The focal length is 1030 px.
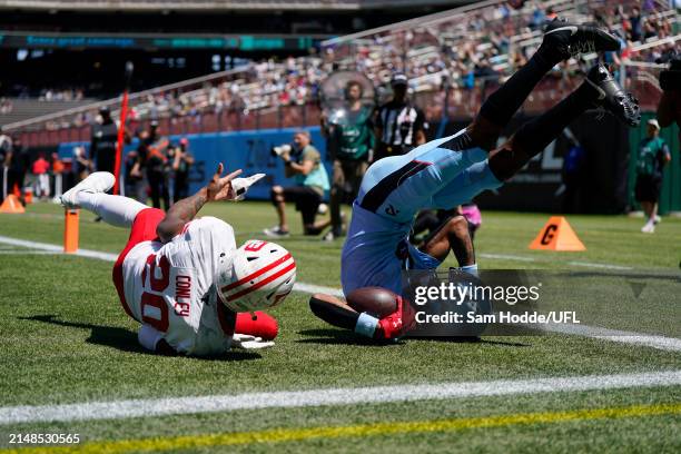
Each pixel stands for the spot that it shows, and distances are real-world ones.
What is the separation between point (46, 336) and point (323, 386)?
1951mm

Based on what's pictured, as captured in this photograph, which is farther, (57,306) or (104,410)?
(57,306)

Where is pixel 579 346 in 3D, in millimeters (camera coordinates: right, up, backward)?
(1208, -605, -5211)

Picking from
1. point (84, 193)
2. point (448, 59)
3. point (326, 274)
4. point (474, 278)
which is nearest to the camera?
point (474, 278)

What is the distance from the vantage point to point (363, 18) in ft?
193

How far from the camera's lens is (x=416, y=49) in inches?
1195

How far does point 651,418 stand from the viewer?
11.7 ft

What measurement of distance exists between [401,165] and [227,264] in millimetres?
1259

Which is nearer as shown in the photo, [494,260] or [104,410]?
[104,410]

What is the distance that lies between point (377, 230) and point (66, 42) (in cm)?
5786

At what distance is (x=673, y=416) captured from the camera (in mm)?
3605

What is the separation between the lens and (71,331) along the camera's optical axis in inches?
221

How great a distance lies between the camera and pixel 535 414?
3.63 metres

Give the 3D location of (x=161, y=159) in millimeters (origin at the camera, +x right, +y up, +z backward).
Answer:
(-3371, 1271, -19438)

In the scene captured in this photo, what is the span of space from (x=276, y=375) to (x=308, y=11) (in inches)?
2235

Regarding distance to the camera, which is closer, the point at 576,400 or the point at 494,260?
the point at 576,400

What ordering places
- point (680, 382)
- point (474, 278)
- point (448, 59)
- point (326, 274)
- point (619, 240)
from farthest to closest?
point (448, 59) → point (619, 240) → point (326, 274) → point (474, 278) → point (680, 382)

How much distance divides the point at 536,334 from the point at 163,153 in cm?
1564

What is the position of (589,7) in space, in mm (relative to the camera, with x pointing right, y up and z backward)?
(5513, 4871, -22828)

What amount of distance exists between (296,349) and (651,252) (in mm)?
8167

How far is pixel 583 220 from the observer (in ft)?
66.2

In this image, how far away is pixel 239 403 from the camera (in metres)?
3.74

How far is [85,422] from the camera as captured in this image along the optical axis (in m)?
3.40
